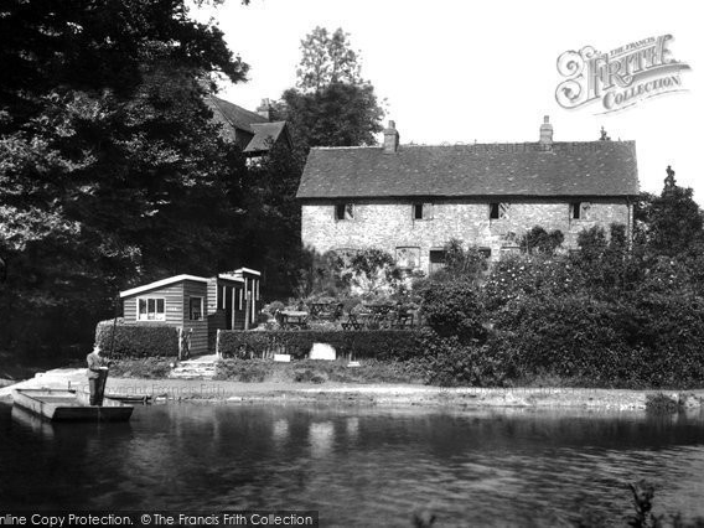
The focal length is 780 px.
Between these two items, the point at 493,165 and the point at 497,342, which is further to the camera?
the point at 493,165

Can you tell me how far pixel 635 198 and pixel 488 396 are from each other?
2047 cm

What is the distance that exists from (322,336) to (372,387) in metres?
3.65

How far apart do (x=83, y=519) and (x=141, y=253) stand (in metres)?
26.8

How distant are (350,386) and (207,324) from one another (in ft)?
32.4

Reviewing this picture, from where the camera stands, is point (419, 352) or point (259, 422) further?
point (419, 352)

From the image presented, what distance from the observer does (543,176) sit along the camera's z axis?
42.2 meters

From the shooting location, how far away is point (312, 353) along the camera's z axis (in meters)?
28.8

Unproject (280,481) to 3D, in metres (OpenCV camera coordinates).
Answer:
(-1.31, 4.00, 14.34)

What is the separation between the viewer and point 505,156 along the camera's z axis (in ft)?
145

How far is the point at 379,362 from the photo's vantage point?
2775 cm

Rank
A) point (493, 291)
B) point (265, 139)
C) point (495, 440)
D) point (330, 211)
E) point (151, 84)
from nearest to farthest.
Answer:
point (495, 440), point (493, 291), point (151, 84), point (330, 211), point (265, 139)

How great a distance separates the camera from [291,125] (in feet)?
196

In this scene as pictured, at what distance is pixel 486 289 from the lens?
29.7m

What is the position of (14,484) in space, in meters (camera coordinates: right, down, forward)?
(-5.98, 3.90, 13.81)

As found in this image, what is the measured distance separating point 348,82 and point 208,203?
24.9 m

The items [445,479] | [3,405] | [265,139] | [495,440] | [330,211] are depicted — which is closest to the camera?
[445,479]

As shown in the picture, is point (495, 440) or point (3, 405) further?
point (3, 405)

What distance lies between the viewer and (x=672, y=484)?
14467 millimetres

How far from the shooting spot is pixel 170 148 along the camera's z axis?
36795mm

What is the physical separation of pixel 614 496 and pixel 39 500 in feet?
32.0

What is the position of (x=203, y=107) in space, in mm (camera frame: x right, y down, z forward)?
(-7563, -8006, 39793)

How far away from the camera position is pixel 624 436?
19.4m
